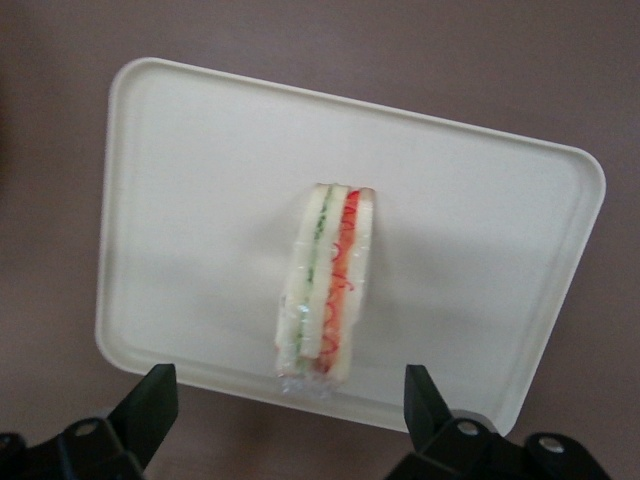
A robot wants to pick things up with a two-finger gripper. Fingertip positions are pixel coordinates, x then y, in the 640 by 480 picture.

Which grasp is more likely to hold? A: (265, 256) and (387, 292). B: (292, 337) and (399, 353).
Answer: A

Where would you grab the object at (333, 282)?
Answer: [[270, 283], [376, 302]]

